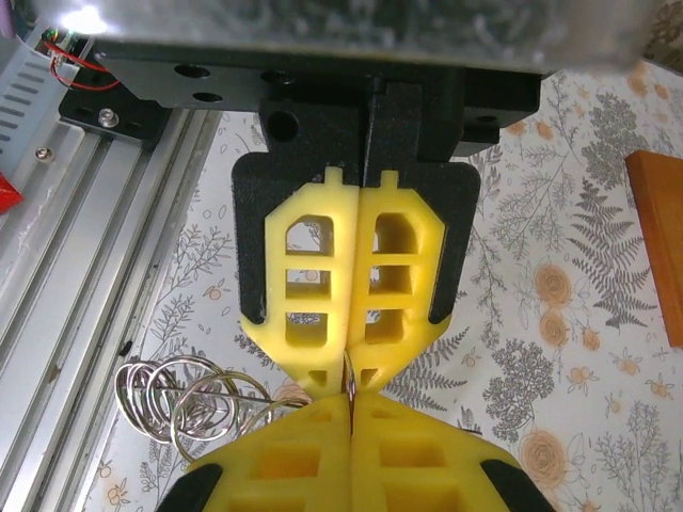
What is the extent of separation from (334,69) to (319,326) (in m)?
0.06

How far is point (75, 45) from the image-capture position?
1.049 ft

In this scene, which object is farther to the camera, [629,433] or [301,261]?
[629,433]

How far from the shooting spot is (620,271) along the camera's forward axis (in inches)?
16.01

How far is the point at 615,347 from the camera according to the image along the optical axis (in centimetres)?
37.4

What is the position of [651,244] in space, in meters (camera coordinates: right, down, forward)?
(0.314, -0.011, 0.422)

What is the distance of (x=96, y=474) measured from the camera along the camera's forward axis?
24.3cm

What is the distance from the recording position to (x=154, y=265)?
0.967ft

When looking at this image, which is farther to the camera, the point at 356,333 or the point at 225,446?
the point at 356,333

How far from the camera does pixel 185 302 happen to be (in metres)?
0.29

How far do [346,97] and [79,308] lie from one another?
0.858ft

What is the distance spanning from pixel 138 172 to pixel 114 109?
0.167ft

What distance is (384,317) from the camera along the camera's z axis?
0.357 feet

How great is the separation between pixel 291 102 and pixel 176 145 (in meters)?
0.28

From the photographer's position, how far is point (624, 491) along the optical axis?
33.0 cm

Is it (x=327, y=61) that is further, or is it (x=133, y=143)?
(x=133, y=143)

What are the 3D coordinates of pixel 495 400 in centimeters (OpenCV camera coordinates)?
(11.9, 11.4, 32.6)

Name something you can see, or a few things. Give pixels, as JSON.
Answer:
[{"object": "keyring", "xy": [176, 411]}]
